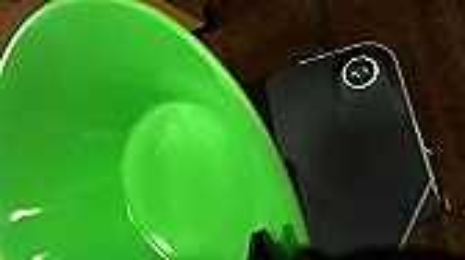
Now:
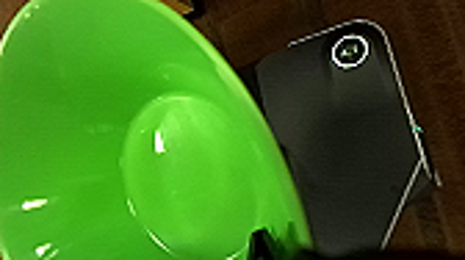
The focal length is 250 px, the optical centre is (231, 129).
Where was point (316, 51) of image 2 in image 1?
[327, 70]
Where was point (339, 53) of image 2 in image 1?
[349, 74]
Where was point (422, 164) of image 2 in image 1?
[430, 188]
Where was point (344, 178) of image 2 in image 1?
[352, 197]
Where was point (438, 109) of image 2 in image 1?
[447, 130]
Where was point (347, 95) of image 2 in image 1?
[356, 115]
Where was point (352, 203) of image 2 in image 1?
[360, 223]
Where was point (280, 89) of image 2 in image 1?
[290, 106]
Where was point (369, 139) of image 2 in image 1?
[377, 159]
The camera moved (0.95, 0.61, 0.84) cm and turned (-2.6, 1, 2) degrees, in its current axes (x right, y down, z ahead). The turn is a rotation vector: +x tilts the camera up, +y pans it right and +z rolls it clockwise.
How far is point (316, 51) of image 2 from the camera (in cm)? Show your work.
Match in image 1: (327, 70)
Lens distortion: small
Without the rotation = (327, 70) rotated by (2.6, -1, -2) degrees = (321, 55)
Shift in x = 321 - 316 = 5 px, too small to triangulate
Depth by eye ≈ 44.6 cm
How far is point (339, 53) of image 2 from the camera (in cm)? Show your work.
Match in image 1: (349, 74)
Lens distortion: small
Without the rotation = (349, 74) rotated by (2.6, -1, -2) degrees = (343, 58)
Shift in y = 58 - 53 = 5 px, too small to triangulate
Depth by eye ≈ 42.1 cm
